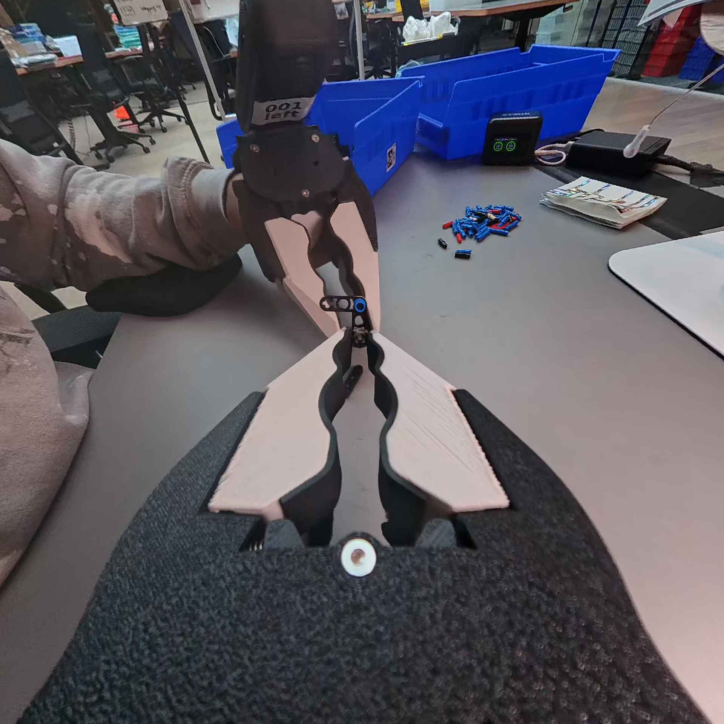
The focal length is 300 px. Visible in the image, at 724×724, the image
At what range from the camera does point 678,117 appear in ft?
8.328

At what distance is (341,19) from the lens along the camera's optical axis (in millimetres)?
2289

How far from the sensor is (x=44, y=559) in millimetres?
176

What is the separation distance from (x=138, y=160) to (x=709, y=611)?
4.829m

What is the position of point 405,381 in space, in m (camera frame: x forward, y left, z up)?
(0.100, -0.014, -0.007)

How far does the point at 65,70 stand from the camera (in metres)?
2.979

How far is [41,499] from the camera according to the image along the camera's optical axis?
18.6 centimetres

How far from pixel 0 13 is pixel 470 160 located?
6.878m

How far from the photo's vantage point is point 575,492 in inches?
6.67

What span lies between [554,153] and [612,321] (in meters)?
0.371

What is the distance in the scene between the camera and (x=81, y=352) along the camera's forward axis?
1.389 ft

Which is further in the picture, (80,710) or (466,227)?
(466,227)

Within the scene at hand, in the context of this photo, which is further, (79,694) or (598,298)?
(598,298)

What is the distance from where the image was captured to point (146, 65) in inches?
144.64

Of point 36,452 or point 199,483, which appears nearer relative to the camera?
point 199,483

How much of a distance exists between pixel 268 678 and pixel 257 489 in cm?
3.2

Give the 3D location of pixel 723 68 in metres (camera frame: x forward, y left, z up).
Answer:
(2.951, -3.507, 2.848)
